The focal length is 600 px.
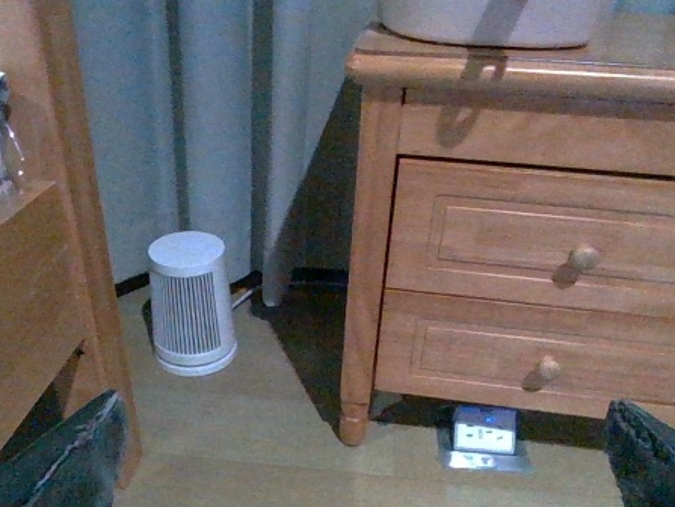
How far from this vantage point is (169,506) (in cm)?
69.7

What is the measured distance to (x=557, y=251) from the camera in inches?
23.87

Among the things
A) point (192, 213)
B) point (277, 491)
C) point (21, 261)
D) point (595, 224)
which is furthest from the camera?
point (192, 213)

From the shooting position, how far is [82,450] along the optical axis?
82 millimetres

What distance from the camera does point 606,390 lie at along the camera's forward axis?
67.6 centimetres

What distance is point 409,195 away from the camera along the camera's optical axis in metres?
0.602

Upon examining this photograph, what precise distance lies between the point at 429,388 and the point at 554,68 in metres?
0.381

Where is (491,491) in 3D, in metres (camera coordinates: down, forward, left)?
(0.292, 0.729, -0.189)

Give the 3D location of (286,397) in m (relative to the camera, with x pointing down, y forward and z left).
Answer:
(0.212, 0.874, 0.076)

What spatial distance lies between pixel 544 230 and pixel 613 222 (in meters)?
0.063

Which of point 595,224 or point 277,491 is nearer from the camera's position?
point 595,224

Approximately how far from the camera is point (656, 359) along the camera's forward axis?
648 mm

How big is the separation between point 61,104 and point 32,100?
2.3 cm

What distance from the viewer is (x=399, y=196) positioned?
1.981 feet

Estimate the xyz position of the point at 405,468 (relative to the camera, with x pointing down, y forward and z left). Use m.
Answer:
(0.275, 0.759, -0.087)

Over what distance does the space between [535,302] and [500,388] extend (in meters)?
0.124

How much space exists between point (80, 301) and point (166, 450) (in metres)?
0.302

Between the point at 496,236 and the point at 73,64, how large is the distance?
0.417 meters

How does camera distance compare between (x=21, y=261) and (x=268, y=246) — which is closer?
(x=21, y=261)

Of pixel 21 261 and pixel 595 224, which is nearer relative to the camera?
pixel 21 261

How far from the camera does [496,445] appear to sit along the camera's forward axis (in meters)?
0.767

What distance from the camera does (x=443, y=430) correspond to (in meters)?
0.819

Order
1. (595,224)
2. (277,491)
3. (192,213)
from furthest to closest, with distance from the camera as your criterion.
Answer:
1. (192,213)
2. (277,491)
3. (595,224)
